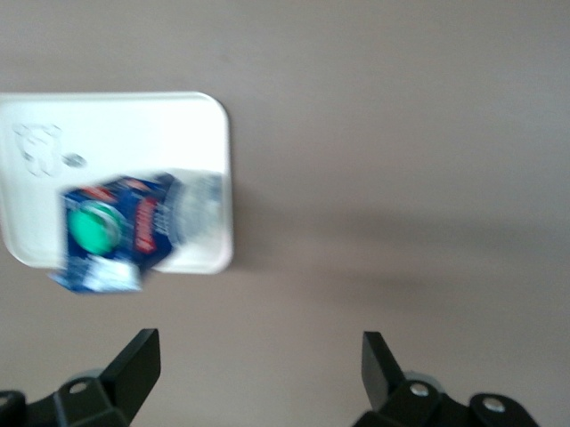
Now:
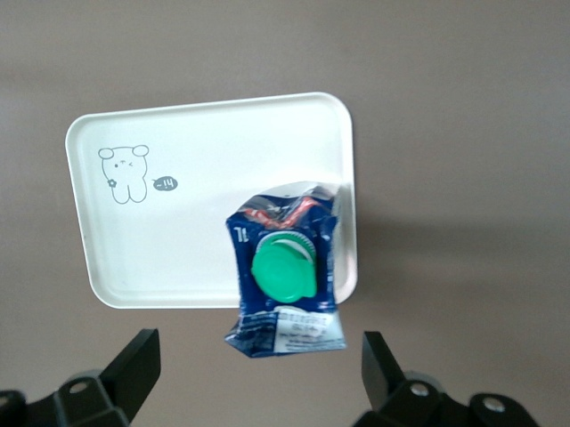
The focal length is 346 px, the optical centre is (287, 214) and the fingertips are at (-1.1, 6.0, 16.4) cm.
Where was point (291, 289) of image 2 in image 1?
[93, 245]
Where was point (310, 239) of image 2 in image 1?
[120, 212]
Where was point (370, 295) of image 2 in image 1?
[247, 269]
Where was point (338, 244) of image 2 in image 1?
[207, 222]
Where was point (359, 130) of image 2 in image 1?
[237, 127]
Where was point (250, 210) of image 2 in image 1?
[89, 187]
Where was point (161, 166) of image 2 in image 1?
[70, 145]
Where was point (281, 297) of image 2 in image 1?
[90, 250]
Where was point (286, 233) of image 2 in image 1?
[102, 206]
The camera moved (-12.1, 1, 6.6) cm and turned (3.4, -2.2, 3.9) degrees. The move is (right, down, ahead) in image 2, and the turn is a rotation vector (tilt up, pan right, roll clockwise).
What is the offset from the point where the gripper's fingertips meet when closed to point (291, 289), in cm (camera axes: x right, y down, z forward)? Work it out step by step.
Match in image 1: (93, 245)
Lens distortion: small
Corrected for the turn = (93, 245) rotated by (-3.4, 2.2, -3.9) degrees = (112, 278)
Disparity in x = 112 − 291 = -179 px
Pixels from centre = 112 − 287 = -175 px
Depth = (focal length × move right − pixels from centre × move ahead) ÷ disparity = (346 × (-12.1) − (-175) × 6.6) ÷ (-179) = (-4186.6 − (-1155)) ÷ (-179) = -3031.6 ÷ (-179) = 16.9 cm
Right of the camera = (x − centre x) × depth ÷ focal length = (291 − 287) × 16.9 ÷ 346 = 0.2 cm
Down from the camera = (y − centre y) × depth ÷ focal length = (289 − 214) × 16.9 ÷ 346 = 3.7 cm
Offset = (right, down, depth) − fingertips = (0.2, 3.7, 16.9) − (-1.1, 6.0, 16.4) = (1.3, -2.3, 0.5) cm
Between the fingers? no
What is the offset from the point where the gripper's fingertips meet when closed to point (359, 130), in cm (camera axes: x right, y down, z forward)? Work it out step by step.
Match in image 1: (237, 127)
Lens distortion: small
Corrected for the turn = (237, 127) rotated by (-3.4, 2.2, -3.9) degrees = (246, 152)
Disparity in x = 246 − 359 = -113 px
Pixels from centre = 246 − 287 = -41 px
Depth = (focal length × move right − pixels from centre × move ahead) ÷ disparity = (346 × (-12.1) − (-41) × 6.6) ÷ (-113) = (-4186.6 − (-270.6)) ÷ (-113) = -3916 ÷ (-113) = 34.7 cm
Right of the camera = (x − centre x) × depth ÷ focal length = (359 − 287) × 34.7 ÷ 346 = 7.2 cm
Down from the camera = (y − centre y) × depth ÷ focal length = (130 − 214) × 34.7 ÷ 346 = -8.4 cm
Offset = (right, down, depth) − fingertips = (7.2, -8.4, 34.7) − (-1.1, 6.0, 16.4) = (8.3, -14.4, 18.3) cm
Between the fingers? no
